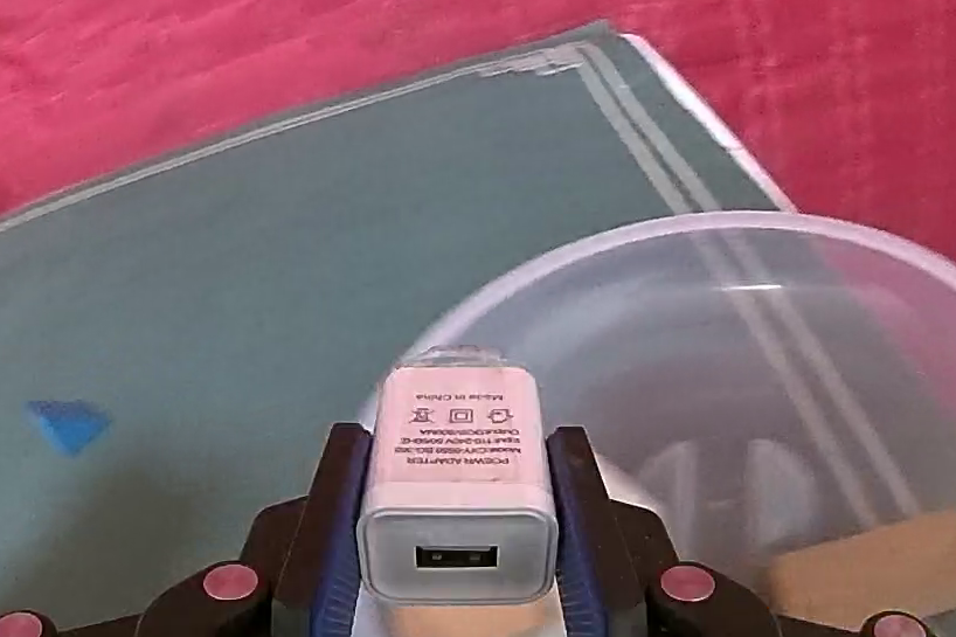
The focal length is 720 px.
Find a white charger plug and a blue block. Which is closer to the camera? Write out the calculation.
White charger plug: at (461, 497), depth ~ 9.8 cm
Blue block: at (71, 423), depth ~ 31.5 cm
Comparison: 9.8 < 31.5
Closer: white charger plug
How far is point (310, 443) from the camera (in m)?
0.279
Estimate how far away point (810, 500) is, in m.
0.193
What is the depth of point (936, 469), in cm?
18.5
